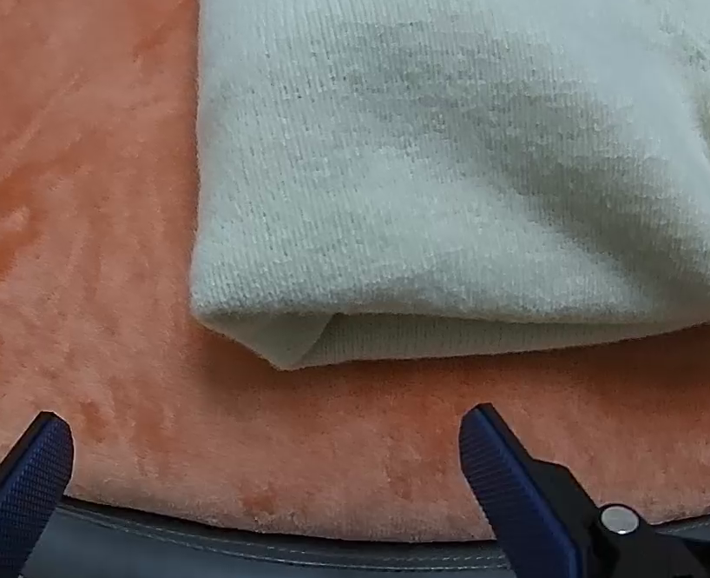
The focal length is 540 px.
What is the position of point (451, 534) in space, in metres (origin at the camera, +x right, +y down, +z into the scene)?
(0.037, 0.087, 0.175)

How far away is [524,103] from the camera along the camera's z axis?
0.430ft

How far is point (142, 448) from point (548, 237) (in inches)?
5.78

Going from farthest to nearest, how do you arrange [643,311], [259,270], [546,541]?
[643,311] → [259,270] → [546,541]

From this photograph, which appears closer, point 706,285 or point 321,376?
point 706,285

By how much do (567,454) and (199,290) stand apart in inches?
5.62

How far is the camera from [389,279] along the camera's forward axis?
0.430ft

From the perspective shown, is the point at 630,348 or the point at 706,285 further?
the point at 630,348

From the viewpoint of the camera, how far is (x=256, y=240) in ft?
0.414

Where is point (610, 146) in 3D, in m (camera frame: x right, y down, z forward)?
(0.071, -0.037, 0.130)

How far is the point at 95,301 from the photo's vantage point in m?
0.178

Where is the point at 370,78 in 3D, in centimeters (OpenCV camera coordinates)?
(0.5, -5.3, 12.9)

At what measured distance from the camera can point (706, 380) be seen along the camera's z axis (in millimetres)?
191

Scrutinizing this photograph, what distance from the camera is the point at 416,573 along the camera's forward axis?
0.176 metres

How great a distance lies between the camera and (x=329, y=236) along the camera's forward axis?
128 millimetres

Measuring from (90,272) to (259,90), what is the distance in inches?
3.95

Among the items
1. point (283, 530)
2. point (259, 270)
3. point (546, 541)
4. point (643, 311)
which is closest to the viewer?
point (546, 541)

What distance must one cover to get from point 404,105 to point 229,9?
63 millimetres

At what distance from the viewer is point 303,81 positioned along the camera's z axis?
127 mm

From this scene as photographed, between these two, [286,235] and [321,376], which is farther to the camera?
[321,376]

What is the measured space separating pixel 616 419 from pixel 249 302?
0.148 meters

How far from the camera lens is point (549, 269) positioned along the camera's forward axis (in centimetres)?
14.3

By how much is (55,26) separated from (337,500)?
25.7cm
